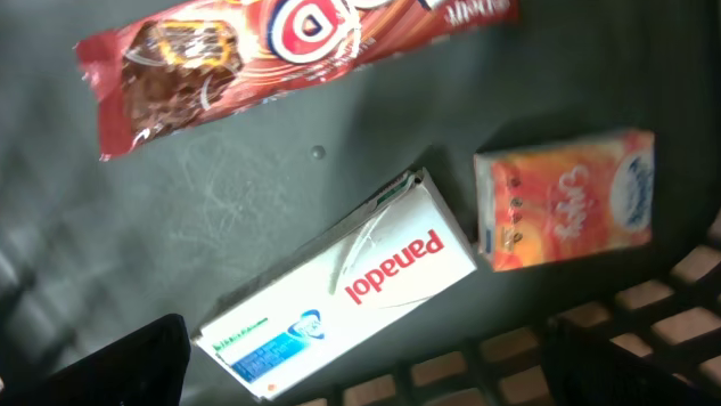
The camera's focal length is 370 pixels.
1. Work out how far the spot at pixel (448, 309) is from the spot at pixel (595, 135). Answer in inches.
They're about 4.3 in apart.
2. Is the spot at pixel (466, 287) less than 3.2 in out from the lens?
No
3. how far away is the spot at pixel (685, 80) from the spot at pixel (88, 347)
Answer in inches.
Close to 12.7 in.
4. What's the 3D distance the spot at pixel (475, 334) to the spot at pixel (466, 287), in inches?
Looks like 1.0 in.
5. Would you say the spot at pixel (254, 359) sits under 15 in away from the camera?
Yes
6. What is the depth value of the spot at pixel (448, 309), in inches?
I'd estimate 7.6 in.
